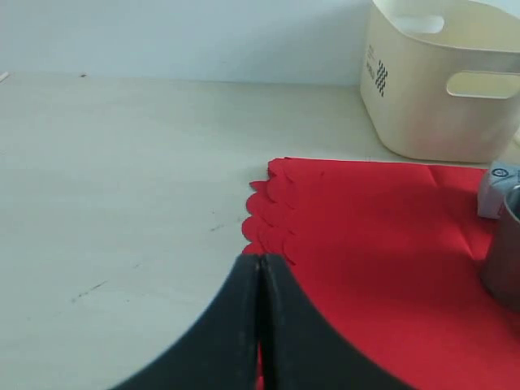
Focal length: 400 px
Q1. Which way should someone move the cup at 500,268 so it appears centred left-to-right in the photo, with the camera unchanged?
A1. left

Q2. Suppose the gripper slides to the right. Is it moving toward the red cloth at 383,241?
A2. Yep

